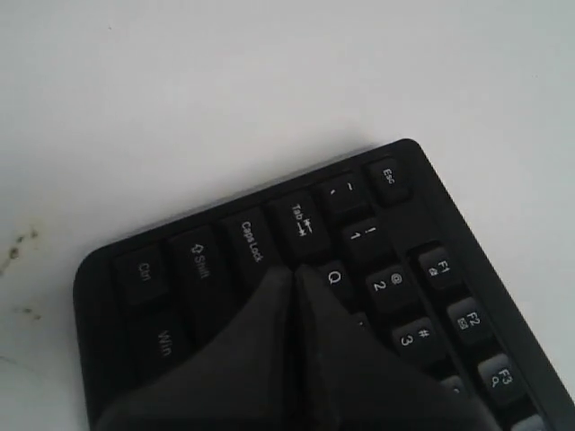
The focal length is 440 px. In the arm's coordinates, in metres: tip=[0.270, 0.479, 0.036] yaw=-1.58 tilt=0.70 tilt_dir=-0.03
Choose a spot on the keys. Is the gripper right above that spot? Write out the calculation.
Keys: at (385, 288)
Spot straight below the gripper: (285, 331)
Gap right in the image ≈ 0.033 m
Gap up in the image ≈ 0.013 m
Image right, in the arm's axes = (cos(yaw), sin(yaw)) = (cos(-1.58), sin(-1.58)) = (-0.009, -1.000)
Image up, in the arm's axes = (-sin(yaw), cos(yaw)) = (1.000, -0.009)
Move = gap right × image right + gap up × image up = 0.033 × (-0.009, -1.000) + 0.013 × (1.000, -0.009) = (0.013, -0.033) m
Target = tip + move = (0.270, 0.479) + (0.013, -0.033) = (0.283, 0.446) m
Distance to move = √(0.013² + (-0.033)²) = 0.035 m
Lined up (within 0.02 m)? 0.035 ≥ 0.02, so no
